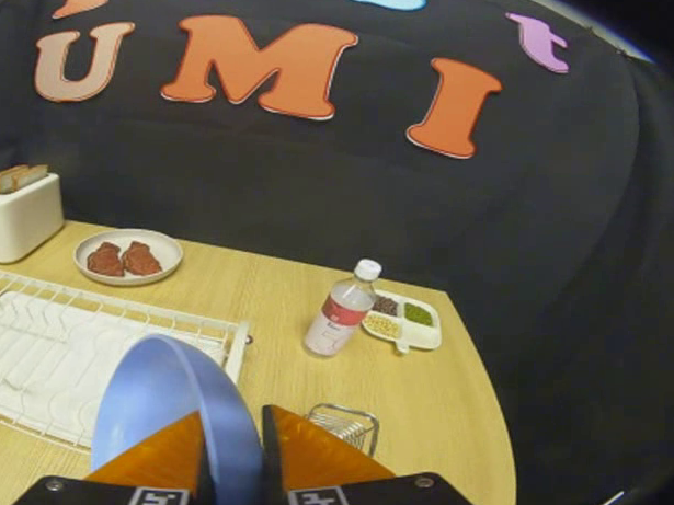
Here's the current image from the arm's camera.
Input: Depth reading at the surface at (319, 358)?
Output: ~53.5cm
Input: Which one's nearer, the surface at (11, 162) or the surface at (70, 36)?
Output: The surface at (70, 36)
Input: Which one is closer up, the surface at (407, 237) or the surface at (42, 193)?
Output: The surface at (42, 193)
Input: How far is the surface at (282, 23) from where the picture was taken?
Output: ~54.4cm
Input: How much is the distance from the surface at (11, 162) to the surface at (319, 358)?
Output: ~89.9cm
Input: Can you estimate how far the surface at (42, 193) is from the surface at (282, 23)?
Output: ~58.3cm
